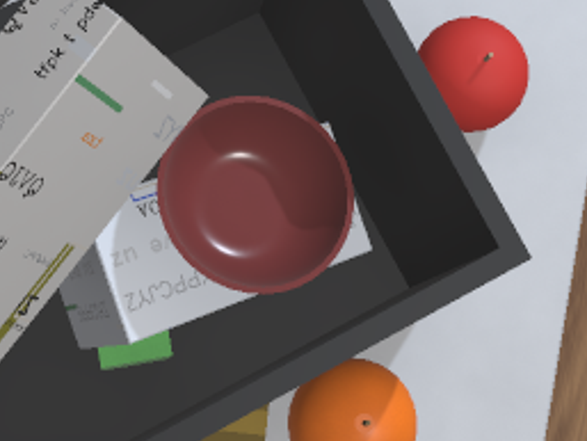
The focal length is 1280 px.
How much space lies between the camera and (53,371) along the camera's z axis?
2.234 feet

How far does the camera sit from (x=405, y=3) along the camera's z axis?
0.748 meters

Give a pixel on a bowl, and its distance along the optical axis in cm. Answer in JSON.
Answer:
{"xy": [254, 195], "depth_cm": 59.4}

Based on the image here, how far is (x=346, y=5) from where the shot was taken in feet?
1.921

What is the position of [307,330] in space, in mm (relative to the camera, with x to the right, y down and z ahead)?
(8, 60, 704)

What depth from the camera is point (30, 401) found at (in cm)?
67.7

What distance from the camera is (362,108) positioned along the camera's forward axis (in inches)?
25.12

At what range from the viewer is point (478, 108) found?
69.2 cm

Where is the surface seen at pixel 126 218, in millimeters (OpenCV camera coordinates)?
(-75, -1, 574)

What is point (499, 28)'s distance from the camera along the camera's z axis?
0.699 meters

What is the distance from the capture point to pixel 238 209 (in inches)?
23.26
